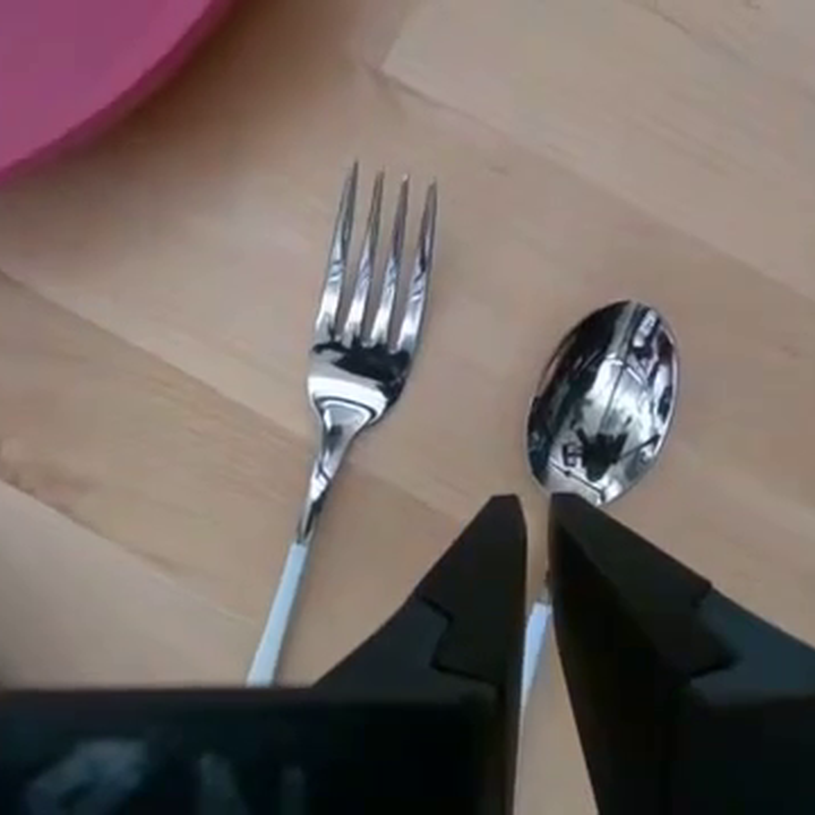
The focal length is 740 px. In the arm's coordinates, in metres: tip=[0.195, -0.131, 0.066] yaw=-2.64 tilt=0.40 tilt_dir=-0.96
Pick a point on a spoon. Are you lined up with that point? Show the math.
Spoon: at (605, 431)
Spot straight below the gripper: (529, 496)
Error right in the picture: about 0.017 m
Error up in the picture: about 0.016 m
Picture right, in the arm's axes = (cos(yaw), sin(yaw)) = (cos(-2.64), sin(-2.64)) = (-0.877, -0.481)
Picture up, in the arm's axes = (-sin(yaw), cos(yaw)) = (0.481, -0.877)
Move = error right * picture right + error up * picture up = 0.017 * (-0.877, -0.481) + 0.016 * (0.481, -0.877) = (-0.007, -0.022) m
Target = tip + move = (0.195, -0.131) + (-0.007, -0.022) = (0.188, -0.153) m
Distance to move = sqrt((-0.007)^2 + (-0.022)^2) = 0.023 m
Lined up (within 0.02 m)? 0.023 >= 0.02, so no
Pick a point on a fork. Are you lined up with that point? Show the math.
Fork: at (361, 340)
Spot straight below the gripper: (529, 496)
Error right in the picture: about -0.043 m
Error up in the picture: about 0.038 m
Picture right, in the arm's axes = (cos(yaw), sin(yaw)) = (cos(-2.64), sin(-2.64)) = (-0.877, -0.481)
Picture up, in the arm's axes = (-sin(yaw), cos(yaw)) = (0.481, -0.877)
Move = error right * picture right + error up * picture up = -0.043 * (-0.877, -0.481) + 0.038 * (0.481, -0.877) = (0.056, -0.013) m
Target = tip + move = (0.195, -0.131) + (0.056, -0.013) = (0.251, -0.144) m
Distance to move = sqrt(0.056^2 + (-0.013)^2) = 0.057 m
Lined up (within 0.02 m)? 0.057 >= 0.02, so no
